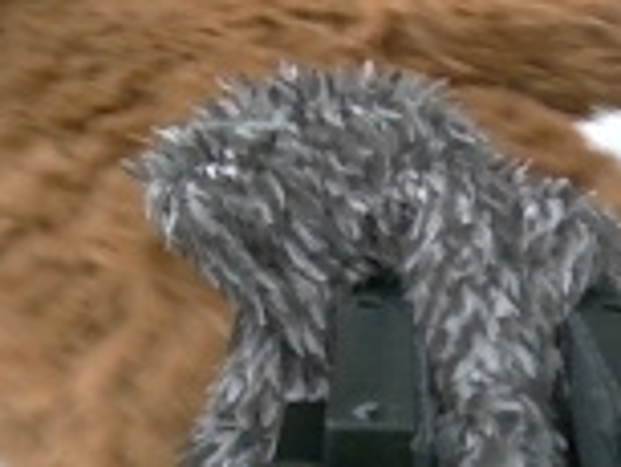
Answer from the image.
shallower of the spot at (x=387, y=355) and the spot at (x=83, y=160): spot at (x=387, y=355)
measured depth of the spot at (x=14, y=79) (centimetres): 18
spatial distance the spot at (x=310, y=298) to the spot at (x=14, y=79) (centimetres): 9
